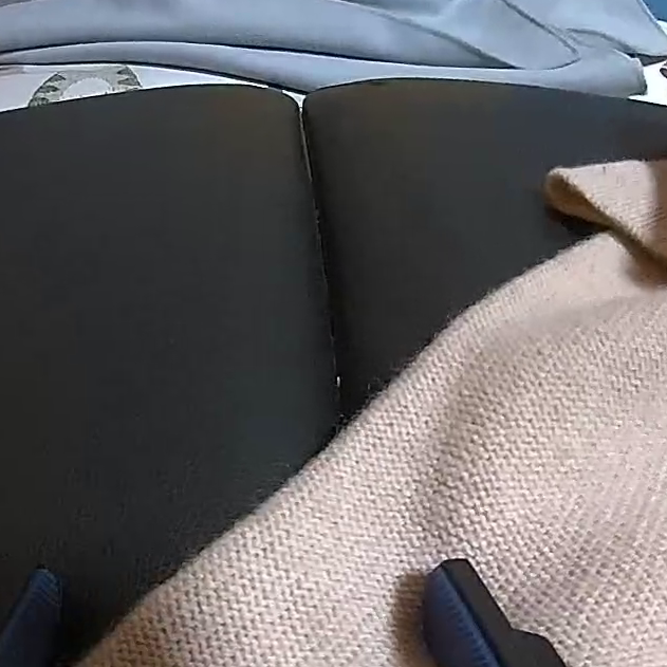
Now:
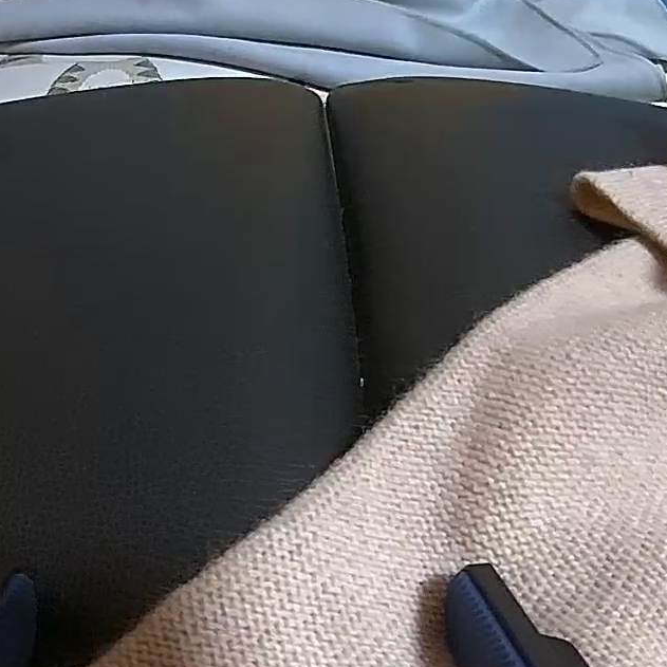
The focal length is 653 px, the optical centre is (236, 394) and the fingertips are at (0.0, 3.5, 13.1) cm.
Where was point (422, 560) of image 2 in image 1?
[398, 555]
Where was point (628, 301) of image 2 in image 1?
[601, 296]
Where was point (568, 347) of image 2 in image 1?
[539, 343]
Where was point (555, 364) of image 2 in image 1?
[526, 360]
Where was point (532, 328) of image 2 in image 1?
[504, 326]
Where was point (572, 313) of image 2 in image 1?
[545, 310]
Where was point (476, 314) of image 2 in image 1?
[449, 313]
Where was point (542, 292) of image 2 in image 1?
[515, 289]
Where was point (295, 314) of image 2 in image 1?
[271, 315]
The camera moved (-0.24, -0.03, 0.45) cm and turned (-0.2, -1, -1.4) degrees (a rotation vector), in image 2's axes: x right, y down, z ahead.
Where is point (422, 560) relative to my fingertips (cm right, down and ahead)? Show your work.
In image 1: (398, 555)
Lens distortion: too large to triangulate
Estimated depth: about 11.4 cm
Right of the camera: about 3.4 cm
Down from the camera: about 3.1 cm
Offset = (right, down, depth) - fingertips = (3.4, 3.1, 11.4) - (0.0, 3.5, 13.1) = (3.4, -0.4, -1.7) cm
Between the fingers? maybe
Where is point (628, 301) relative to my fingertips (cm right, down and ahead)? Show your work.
In image 1: (601, 296)
Lens distortion: too large to triangulate
Estimated depth: about 15.9 cm
Right of the camera: about 11.1 cm
Down from the camera: about -2.6 cm
Offset = (right, down, depth) - fingertips = (11.1, -2.6, 15.9) - (0.0, 3.5, 13.1) = (11.1, -6.1, 2.8) cm
Between the fingers? no
